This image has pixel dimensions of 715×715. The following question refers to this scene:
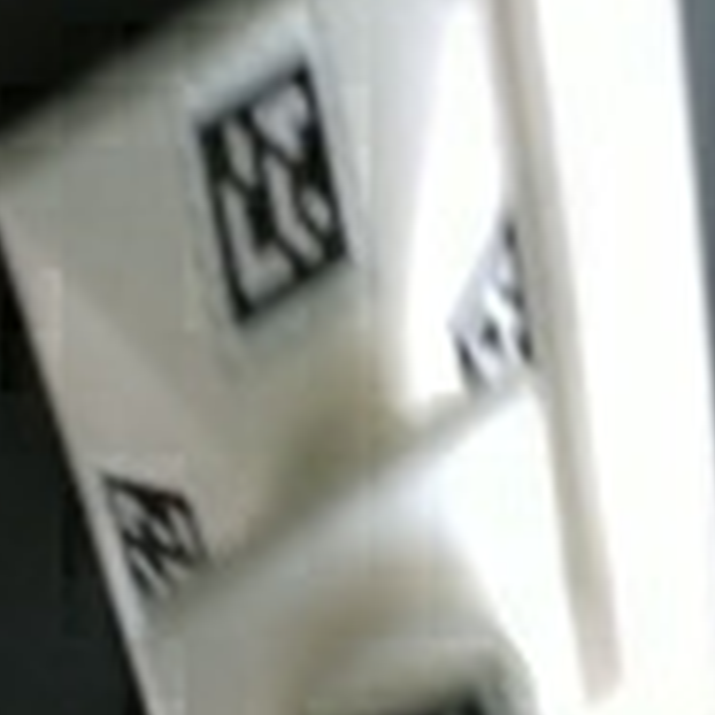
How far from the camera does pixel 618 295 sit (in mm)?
199

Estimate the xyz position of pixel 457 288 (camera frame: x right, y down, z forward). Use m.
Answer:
(0.017, -0.006, 0.202)

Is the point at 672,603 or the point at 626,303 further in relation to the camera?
the point at 672,603

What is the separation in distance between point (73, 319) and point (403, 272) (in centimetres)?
5.4

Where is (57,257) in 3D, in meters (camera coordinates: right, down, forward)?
(-0.048, -0.009, 0.194)

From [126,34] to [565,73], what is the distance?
0.234 feet

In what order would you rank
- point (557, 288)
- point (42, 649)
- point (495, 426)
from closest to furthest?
point (495, 426)
point (557, 288)
point (42, 649)

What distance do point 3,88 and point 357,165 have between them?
59mm

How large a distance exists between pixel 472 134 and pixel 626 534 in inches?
1.99

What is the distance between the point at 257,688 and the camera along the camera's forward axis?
0.16m

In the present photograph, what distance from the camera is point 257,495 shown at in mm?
195

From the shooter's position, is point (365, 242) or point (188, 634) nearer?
point (188, 634)

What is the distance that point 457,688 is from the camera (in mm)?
155

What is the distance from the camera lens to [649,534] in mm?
217

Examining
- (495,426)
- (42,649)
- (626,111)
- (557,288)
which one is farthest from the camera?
(42,649)

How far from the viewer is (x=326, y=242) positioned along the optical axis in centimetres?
19.3

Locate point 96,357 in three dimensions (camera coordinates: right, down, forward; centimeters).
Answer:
(-4.3, 0.0, 19.7)

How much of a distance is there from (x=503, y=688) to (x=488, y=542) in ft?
0.04

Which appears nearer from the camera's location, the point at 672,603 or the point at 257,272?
the point at 257,272

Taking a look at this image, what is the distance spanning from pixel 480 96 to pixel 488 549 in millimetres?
52

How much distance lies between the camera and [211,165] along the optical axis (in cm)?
19.3

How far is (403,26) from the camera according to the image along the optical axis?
0.638 feet

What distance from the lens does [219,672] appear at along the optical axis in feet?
0.53
